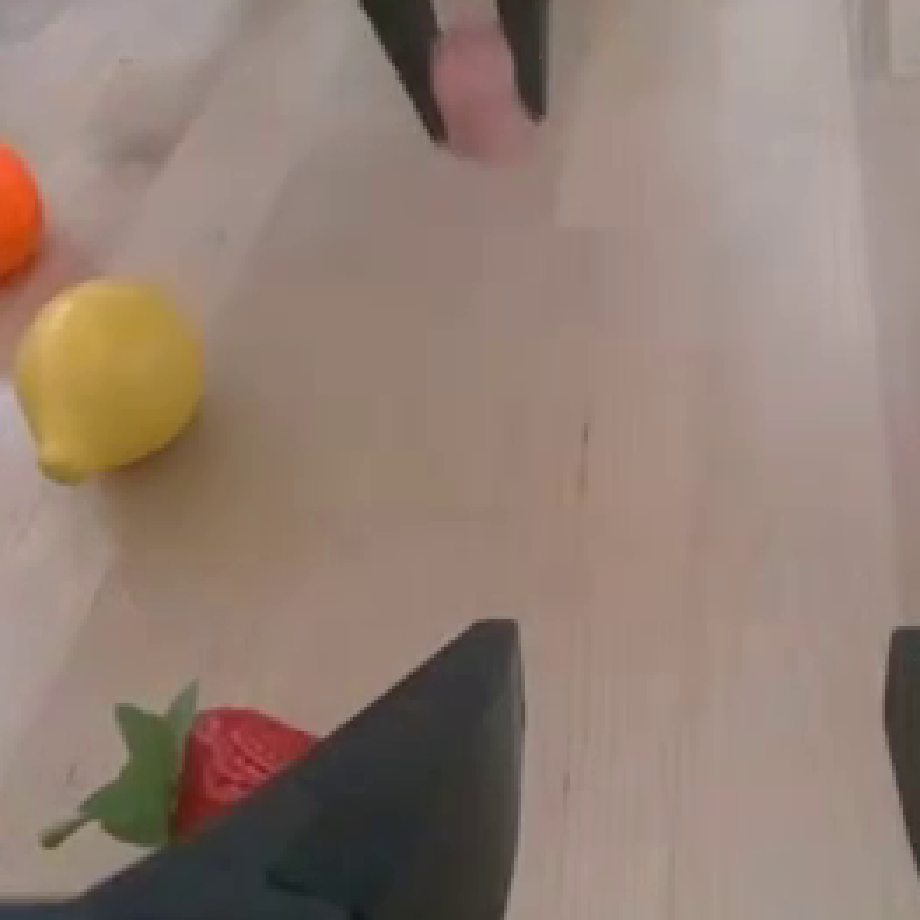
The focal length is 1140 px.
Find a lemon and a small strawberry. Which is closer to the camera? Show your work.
Lemon: pixel (110, 348), depth ≈ 27.7 cm
Small strawberry: pixel (211, 753), depth ≈ 21.2 cm
Compare the depths: 21.2 < 27.7
Closer: small strawberry
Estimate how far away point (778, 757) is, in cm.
22.9
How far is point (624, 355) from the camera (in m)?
0.311
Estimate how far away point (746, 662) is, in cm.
24.4
